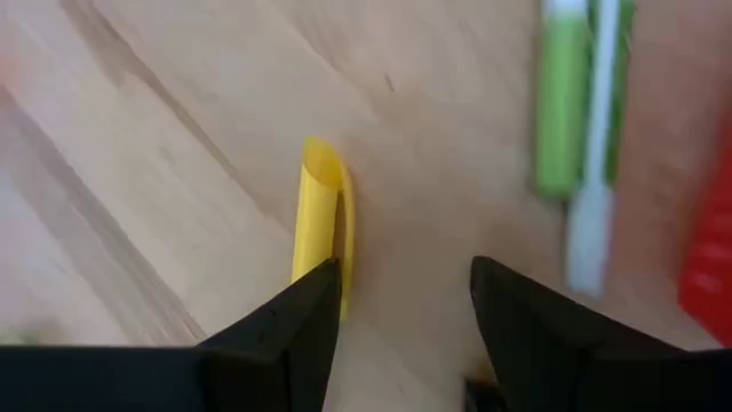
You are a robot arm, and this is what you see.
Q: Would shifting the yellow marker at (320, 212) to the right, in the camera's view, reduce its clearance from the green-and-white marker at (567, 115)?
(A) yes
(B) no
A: (A) yes
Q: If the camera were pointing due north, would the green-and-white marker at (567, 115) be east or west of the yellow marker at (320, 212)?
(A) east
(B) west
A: (A) east
